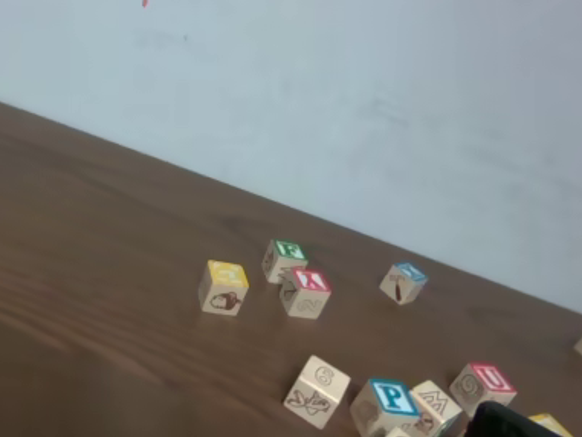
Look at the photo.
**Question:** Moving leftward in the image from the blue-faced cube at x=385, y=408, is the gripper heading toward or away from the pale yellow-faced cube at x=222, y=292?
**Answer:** toward

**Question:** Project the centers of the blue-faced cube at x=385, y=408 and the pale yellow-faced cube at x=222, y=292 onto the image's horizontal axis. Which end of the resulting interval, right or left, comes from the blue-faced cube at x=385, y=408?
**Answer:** right

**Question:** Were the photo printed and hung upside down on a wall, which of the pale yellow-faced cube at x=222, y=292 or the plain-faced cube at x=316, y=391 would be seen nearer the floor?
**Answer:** the pale yellow-faced cube

